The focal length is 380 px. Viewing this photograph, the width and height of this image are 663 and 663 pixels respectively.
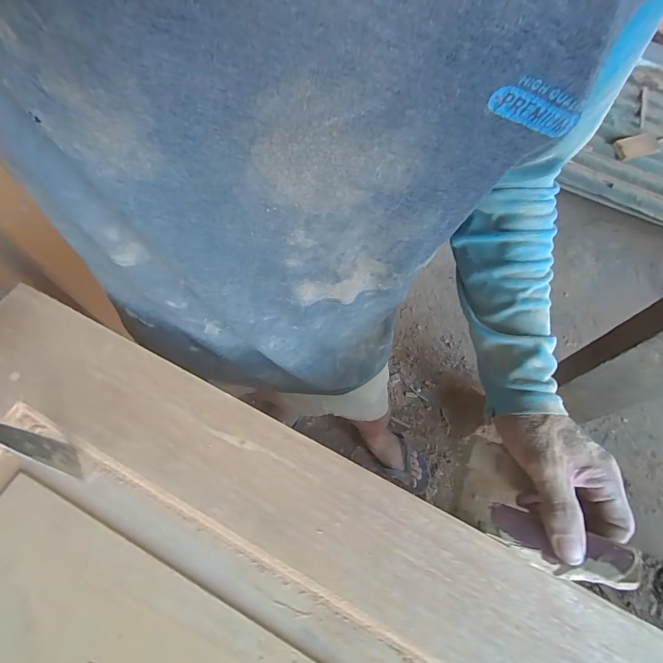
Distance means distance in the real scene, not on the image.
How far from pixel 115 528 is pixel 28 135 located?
292 mm

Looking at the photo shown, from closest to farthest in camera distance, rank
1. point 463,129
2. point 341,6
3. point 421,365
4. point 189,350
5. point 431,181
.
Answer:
point 341,6 < point 463,129 < point 431,181 < point 189,350 < point 421,365

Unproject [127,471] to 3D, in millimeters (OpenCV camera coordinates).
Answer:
(-176, 121, 331)

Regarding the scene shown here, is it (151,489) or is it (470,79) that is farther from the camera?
(151,489)

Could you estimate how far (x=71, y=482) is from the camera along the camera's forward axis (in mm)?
329

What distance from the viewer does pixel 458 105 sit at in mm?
160

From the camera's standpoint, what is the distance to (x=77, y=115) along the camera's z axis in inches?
7.12

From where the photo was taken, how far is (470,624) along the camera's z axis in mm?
293

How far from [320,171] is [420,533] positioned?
287 mm

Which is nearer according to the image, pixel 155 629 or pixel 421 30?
pixel 421 30

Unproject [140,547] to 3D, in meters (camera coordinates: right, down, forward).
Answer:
(-0.155, 0.176, 0.312)

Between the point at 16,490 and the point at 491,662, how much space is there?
0.401 m

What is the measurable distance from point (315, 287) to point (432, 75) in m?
0.184

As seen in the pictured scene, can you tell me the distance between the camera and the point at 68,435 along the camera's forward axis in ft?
1.121

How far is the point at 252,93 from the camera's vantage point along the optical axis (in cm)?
15.8

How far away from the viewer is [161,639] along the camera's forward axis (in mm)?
286

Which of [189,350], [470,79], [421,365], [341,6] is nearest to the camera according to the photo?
[341,6]

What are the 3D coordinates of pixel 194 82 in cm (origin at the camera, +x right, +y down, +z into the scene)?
(-5.5, -10.1, 15.5)

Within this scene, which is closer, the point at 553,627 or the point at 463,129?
the point at 463,129

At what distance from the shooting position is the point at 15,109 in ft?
0.654

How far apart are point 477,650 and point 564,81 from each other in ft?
1.185

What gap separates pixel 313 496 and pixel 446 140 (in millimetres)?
279

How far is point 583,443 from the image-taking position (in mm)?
305
